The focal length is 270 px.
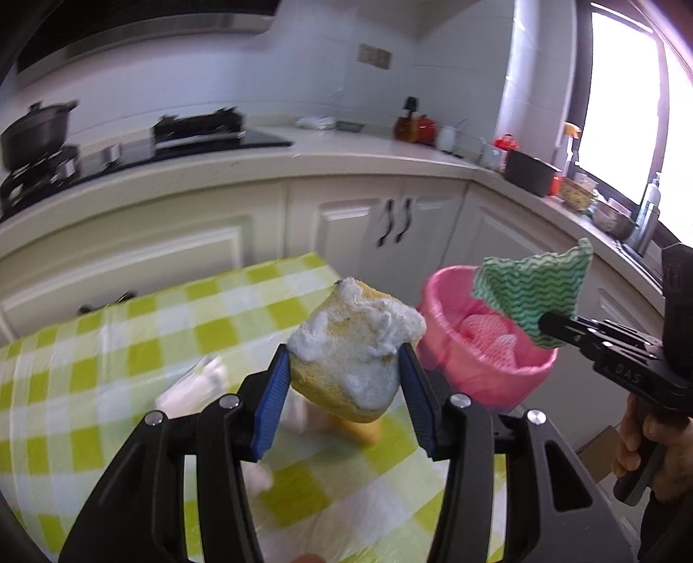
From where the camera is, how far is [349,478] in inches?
8.56

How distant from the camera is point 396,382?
0.115 metres

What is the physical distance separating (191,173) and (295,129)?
56.2 centimetres

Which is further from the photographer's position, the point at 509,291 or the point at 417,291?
the point at 417,291

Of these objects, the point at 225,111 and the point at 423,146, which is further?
the point at 423,146

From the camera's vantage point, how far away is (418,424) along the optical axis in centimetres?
8.4

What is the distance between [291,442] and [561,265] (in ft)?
0.975

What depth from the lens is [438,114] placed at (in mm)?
942

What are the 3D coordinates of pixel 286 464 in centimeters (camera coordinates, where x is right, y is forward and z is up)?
(-5.8, 22.0, -18.0)

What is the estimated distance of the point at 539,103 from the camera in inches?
30.57

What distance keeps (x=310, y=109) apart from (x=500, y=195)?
2.490 feet

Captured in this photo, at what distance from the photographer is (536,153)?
90.2cm

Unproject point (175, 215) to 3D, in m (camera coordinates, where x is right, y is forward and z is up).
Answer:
(-0.266, 0.349, 0.109)

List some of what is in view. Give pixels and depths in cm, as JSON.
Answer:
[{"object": "bin", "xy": [446, 303], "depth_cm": 47.7}, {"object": "cloth", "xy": [533, 290], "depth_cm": 17.9}]

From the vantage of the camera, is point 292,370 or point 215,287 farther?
point 215,287

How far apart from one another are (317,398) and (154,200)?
1.245 feet

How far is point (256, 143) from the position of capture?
0.404 meters

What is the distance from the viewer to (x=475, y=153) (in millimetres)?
853
